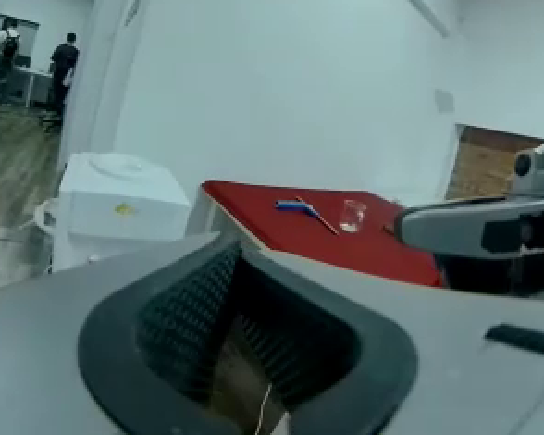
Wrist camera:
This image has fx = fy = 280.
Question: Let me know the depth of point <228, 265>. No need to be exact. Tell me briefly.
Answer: 11 centimeters from the camera.

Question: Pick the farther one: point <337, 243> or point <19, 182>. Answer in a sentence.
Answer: The more distant is point <19, 182>.

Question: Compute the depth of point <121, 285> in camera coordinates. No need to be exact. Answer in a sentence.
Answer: The depth is 7 centimeters.

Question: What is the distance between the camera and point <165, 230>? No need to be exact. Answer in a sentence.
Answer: It's about 66 centimeters away.

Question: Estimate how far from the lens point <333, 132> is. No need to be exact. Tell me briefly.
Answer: Close to 144 centimeters.

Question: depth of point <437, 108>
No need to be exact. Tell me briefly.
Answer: Maybe 205 centimeters.

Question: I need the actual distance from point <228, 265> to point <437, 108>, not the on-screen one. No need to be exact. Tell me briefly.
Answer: 255 centimeters or so.

